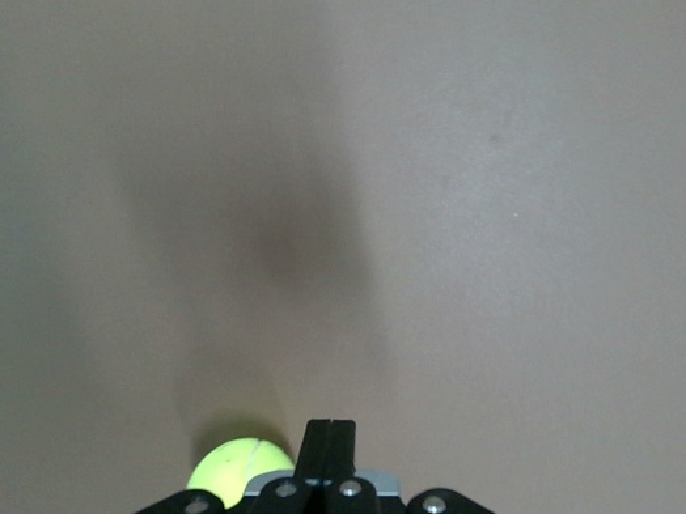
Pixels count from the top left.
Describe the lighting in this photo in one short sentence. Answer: The light is dim and uneven, with soft shadows on the left and a faint sheen on the right.
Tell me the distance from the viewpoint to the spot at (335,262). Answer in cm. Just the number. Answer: 30
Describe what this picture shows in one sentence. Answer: A black gripper with metal screws is at the bottom edge beside a yellow-green tennis ball, over a plain grey-beige surface.
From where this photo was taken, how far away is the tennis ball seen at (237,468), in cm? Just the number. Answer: 30
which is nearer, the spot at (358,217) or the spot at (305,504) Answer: spot at (305,504)
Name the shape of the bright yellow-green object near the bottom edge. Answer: Round, like a ball
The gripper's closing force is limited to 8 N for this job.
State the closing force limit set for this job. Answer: 8 N
